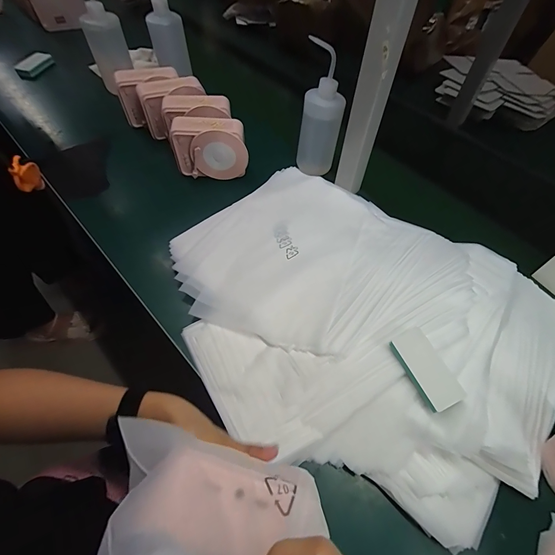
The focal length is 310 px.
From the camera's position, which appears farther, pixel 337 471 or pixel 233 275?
pixel 233 275

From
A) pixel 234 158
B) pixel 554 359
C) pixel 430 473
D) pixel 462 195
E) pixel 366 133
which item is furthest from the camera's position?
pixel 462 195

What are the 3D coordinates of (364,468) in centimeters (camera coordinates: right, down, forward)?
(10.0, 21.7, 34.2)

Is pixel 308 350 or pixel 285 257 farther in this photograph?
pixel 285 257

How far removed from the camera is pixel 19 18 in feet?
3.002

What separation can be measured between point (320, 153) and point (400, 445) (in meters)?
0.527

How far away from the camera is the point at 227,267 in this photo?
1.649 feet

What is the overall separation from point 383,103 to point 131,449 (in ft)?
1.736

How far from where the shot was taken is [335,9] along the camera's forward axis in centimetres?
97.6

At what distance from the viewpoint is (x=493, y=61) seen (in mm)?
666

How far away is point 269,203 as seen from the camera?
0.586 m

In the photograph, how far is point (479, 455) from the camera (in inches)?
12.77

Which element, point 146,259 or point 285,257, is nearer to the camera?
point 285,257

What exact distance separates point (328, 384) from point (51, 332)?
1.133m

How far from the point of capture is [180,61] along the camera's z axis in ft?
2.873

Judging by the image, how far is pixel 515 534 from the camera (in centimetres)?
31.7

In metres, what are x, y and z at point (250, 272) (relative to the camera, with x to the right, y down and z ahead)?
(-0.039, -0.007, 0.495)

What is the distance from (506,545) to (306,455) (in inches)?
9.20

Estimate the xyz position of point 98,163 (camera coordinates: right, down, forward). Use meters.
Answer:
(-0.346, -0.223, 0.653)

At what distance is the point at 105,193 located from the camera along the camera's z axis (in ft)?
2.043

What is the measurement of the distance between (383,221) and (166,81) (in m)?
0.501

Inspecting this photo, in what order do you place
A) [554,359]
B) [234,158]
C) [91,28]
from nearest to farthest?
1. [554,359]
2. [234,158]
3. [91,28]

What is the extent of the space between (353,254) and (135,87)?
0.532 metres
